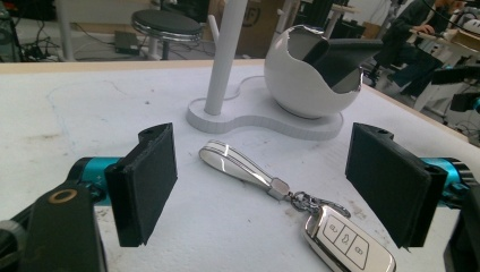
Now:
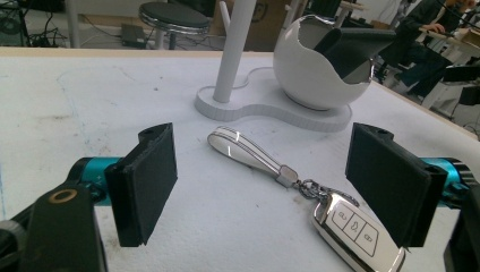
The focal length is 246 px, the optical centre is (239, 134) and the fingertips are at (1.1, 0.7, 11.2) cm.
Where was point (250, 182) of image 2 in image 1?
[242, 196]
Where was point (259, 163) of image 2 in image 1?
[250, 177]
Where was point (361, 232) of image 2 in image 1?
[352, 245]
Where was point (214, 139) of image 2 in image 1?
[205, 154]
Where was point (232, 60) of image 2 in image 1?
[222, 73]
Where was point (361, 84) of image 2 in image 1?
[351, 93]
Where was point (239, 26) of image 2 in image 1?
[228, 40]
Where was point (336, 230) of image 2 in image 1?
[327, 244]
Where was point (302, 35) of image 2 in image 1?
[291, 46]
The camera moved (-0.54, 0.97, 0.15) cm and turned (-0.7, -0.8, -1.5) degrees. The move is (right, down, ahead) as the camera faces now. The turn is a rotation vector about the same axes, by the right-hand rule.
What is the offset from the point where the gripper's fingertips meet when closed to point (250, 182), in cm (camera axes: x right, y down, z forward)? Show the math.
In image 1: (242, 196)
Lens distortion: small
With the camera's turn undone = (242, 196) rotated by (0.7, 0.8, 1.5) degrees = (244, 193)
Shift in y = 193 - 182 = 11 px
Pixels from centre = 193 - 134 = 59 px
Depth = (focal length · move down - pixels from centre · move ahead) / shift = (246 · 0.97 - 59 · 0.15) / 11 = (238.62 - 8.85) / 11 = 229.77 / 11 = 20.9 cm
Right of the camera = (x - centre x) · depth / focal length = (250 - 239) · 20.9 / 246 = 0.9 cm
Down from the camera = (y - centre y) · depth / focal length = (182 - 134) · 20.9 / 246 = 4.1 cm
Offset = (right, down, depth) - fingertips = (0.9, 4.1, 20.9) - (1.1, 0.7, 11.2) = (-0.2, 3.4, 9.7) cm
Between the fingers? no
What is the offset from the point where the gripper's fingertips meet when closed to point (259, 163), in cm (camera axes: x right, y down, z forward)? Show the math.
In image 1: (250, 177)
Lens distortion: small
With the camera's turn undone = (250, 177) rotated by (0.7, 0.8, 1.5) degrees = (252, 174)
Shift in y = 174 - 163 = 11 px
Pixels from centre = 174 - 134 = 40 px
Depth = (focal length · move down - pixels from centre · move ahead) / shift = (246 · 0.97 - 40 · 0.15) / 11 = (238.62 - 6) / 11 = 232.62 / 11 = 21.1 cm
Right of the camera = (x - centre x) · depth / focal length = (259 - 239) · 21.1 / 246 = 1.7 cm
Down from the camera = (y - centre y) · depth / focal length = (163 - 134) · 21.1 / 246 = 2.5 cm
Offset = (right, down, depth) - fingertips = (1.7, 2.5, 21.1) - (1.1, 0.7, 11.2) = (0.6, 1.8, 9.9) cm
Between the fingers? no
